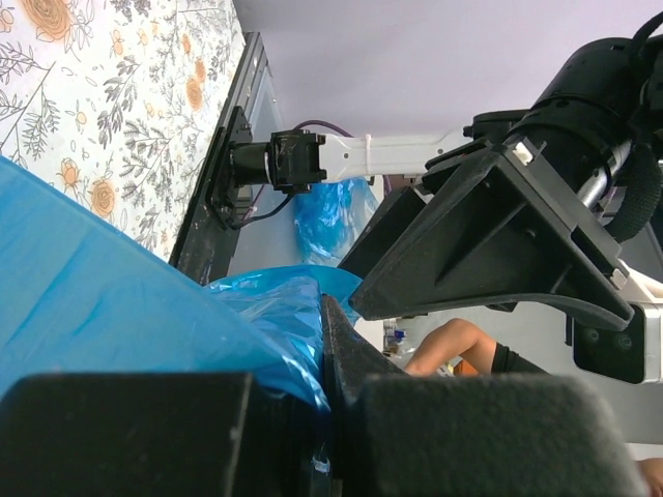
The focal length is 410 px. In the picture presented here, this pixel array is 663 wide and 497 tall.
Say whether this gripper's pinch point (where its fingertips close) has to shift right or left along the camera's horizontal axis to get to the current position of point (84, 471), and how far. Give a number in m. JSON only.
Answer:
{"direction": "left", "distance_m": 0.016}

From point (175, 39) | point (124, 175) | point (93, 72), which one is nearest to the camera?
point (93, 72)

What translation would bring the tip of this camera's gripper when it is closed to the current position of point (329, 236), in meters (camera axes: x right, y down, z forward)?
(0.018, -0.057, 0.854)

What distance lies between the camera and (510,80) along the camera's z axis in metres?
0.79

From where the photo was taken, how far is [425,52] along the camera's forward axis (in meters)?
0.75

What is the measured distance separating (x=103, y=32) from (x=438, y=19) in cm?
56.9

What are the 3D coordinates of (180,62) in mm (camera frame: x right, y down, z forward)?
(-166, -221, 469)

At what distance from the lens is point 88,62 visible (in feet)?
1.07

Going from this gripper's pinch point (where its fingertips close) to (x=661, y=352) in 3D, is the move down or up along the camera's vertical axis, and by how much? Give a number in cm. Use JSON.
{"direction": "down", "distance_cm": 3.5}

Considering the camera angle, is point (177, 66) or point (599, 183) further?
point (177, 66)

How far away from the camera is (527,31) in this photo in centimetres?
70.5

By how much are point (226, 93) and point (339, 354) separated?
0.59 meters

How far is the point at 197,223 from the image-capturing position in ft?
1.67

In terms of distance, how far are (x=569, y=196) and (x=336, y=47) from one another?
683 millimetres

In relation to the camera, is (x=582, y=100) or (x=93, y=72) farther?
(x=93, y=72)

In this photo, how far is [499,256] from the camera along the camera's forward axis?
171mm

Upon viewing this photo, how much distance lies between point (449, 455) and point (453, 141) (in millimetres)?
529

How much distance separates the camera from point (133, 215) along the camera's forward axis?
0.38 metres

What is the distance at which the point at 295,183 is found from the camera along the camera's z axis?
56.6 centimetres

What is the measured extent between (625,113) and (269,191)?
0.65 m

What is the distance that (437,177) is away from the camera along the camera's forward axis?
0.653 feet

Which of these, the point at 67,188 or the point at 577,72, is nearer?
the point at 577,72

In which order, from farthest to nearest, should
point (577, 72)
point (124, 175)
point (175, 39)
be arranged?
point (175, 39) > point (124, 175) > point (577, 72)

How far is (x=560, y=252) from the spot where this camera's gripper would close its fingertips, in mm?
104

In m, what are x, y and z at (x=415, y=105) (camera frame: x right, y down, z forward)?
(0.195, -0.310, 0.852)

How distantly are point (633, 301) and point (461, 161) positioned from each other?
123 mm

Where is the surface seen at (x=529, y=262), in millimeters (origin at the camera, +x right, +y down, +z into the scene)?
(89, 4, 174)
